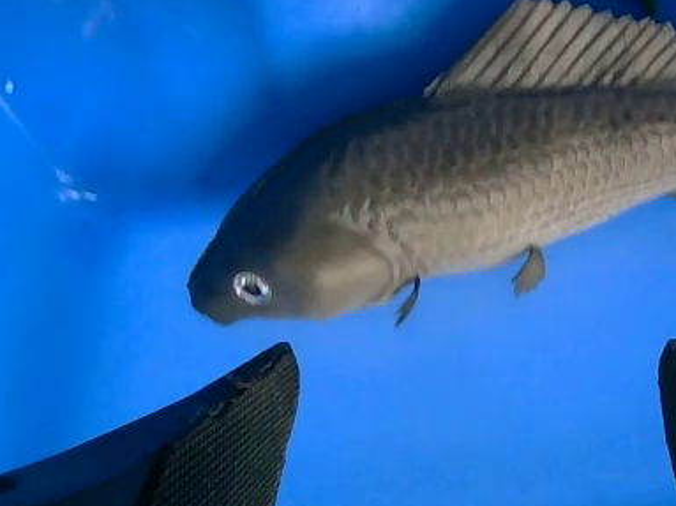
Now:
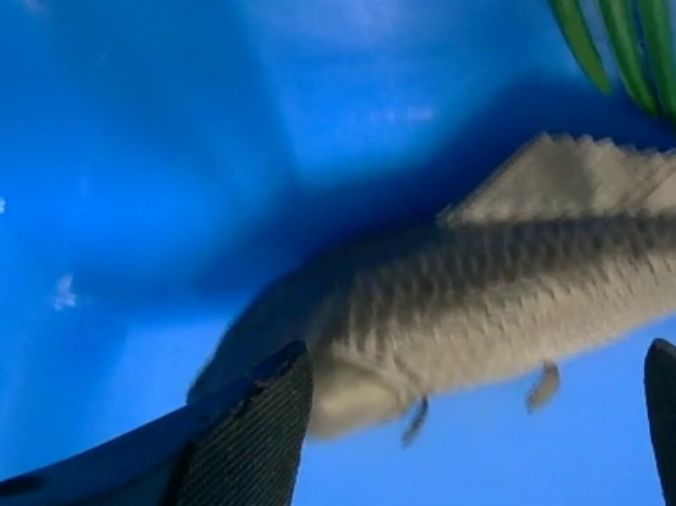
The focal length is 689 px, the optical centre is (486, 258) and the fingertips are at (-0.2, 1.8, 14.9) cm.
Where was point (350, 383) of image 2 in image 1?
[345, 252]
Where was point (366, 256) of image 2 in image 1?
[358, 124]
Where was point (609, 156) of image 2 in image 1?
[588, 22]
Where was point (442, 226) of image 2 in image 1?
[430, 94]
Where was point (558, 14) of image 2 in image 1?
out of view
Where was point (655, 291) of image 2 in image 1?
[633, 167]
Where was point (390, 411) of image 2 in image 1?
[385, 288]
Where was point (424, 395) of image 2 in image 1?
[416, 273]
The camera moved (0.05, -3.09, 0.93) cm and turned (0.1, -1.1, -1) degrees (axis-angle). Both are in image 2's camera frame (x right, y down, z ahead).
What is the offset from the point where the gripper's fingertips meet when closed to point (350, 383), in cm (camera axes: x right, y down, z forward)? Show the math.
In image 1: (345, 252)
Lens distortion: small
With the camera's turn undone = (345, 252) rotated by (-0.1, 1.1, 1) degrees = (359, 251)
Disparity in y = 251 - 383 = -132 px
Pixels from centre = 251 - 258 = -7 px
Depth = (focal length · move down - pixels from centre · move ahead) / disparity = (689 · (-3.09) - (-7) · 0.93) / (-132) = (-2129.01 - (-6.51)) / (-132) = -2122.5 / (-132) = 16.1 cm
Right of the camera = (x - centre x) · depth / focal length = (350 - 486) · 16.1 / 689 = -3.2 cm
Down from the camera = (y - centre y) · depth / focal length = (383 - 258) · 16.1 / 689 = 2.9 cm
From the fingertips = (right, down, depth) - fingertips = (-3.2, 2.9, 16.1) - (-0.2, 1.8, 14.9) = (-3.0, 1.1, 1.2) cm
If I closed now, would that point be between the fingertips? maybe
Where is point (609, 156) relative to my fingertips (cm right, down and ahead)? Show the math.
In image 1: (588, 22)
Lens distortion: small
With the camera's turn undone = (588, 22) rotated by (-0.1, 1.1, 1) degrees = (606, 25)
Disparity in y = 25 - 156 = -131 px
Pixels from centre = 25 - 258 = -233 px
Depth = (focal length · move down - pixels from centre · move ahead) / disparity = (689 · (-3.09) - (-233) · 0.93) / (-131) = (-2129.01 - (-216.69)) / (-131) = -1912.32 / (-131) = 14.6 cm
Right of the camera = (x - centre x) · depth / focal length = (609 - 486) · 14.6 / 689 = 2.6 cm
Down from the camera = (y - centre y) · depth / focal length = (156 - 258) · 14.6 / 689 = -2.2 cm
From the fingertips = (right, down, depth) - fingertips = (2.6, -2.2, 14.6) - (-0.2, 1.8, 14.9) = (2.8, -4.0, -0.3) cm
If I closed now, would that point be between the fingertips? no
